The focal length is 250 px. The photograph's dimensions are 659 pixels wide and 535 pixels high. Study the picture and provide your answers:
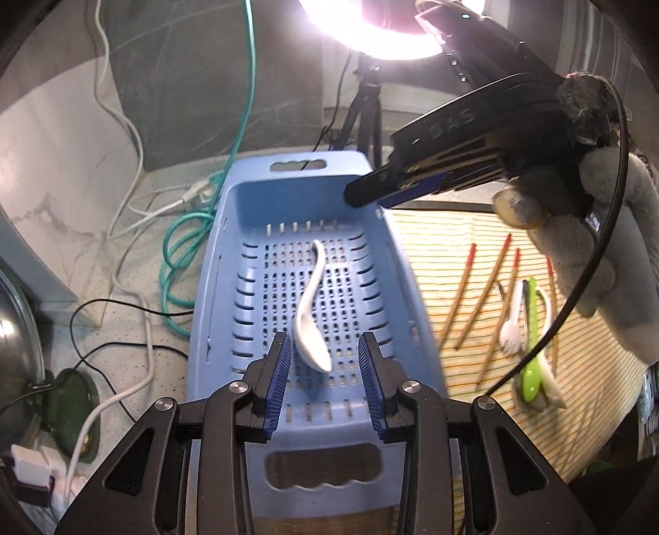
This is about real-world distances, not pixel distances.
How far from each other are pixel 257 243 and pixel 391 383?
27.3 centimetres

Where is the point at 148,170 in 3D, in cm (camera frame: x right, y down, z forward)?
(-35.0, -20.6, 38.3)

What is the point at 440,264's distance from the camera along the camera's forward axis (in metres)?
0.271

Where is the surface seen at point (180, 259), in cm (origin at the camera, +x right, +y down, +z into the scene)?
(-18.8, -1.9, 29.2)

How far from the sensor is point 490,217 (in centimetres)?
32.3

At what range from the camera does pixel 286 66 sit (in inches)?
11.26

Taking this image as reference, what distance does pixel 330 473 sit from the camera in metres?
0.169

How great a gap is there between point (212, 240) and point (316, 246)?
0.130 metres

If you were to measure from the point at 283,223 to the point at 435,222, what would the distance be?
204 millimetres

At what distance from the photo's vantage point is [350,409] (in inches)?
8.02

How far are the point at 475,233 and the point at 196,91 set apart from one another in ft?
1.571

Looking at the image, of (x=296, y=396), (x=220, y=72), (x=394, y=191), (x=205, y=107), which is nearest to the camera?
(x=394, y=191)

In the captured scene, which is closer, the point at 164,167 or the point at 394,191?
the point at 394,191

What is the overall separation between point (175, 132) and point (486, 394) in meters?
0.574

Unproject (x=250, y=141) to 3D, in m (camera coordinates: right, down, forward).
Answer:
(-0.130, -0.233, 0.387)

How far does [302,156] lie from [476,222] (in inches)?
10.40

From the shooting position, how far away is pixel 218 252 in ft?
0.734

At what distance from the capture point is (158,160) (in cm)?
37.5

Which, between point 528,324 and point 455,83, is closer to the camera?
point 528,324

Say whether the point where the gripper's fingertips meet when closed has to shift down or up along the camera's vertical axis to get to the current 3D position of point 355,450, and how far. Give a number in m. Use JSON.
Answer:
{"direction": "down", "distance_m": 0.120}

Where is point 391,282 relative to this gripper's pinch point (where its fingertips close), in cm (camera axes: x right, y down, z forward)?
(6.3, -2.7, 10.6)

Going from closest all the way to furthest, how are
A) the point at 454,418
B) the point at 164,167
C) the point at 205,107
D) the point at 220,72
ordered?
1. the point at 454,418
2. the point at 220,72
3. the point at 205,107
4. the point at 164,167

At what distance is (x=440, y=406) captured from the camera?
6.6 centimetres

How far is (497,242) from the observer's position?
0.976 ft

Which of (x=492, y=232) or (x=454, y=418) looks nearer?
(x=454, y=418)

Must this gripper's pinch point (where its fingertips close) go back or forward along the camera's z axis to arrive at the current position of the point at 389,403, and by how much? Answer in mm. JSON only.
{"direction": "back", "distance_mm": 56}

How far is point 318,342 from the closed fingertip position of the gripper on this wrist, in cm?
9.8
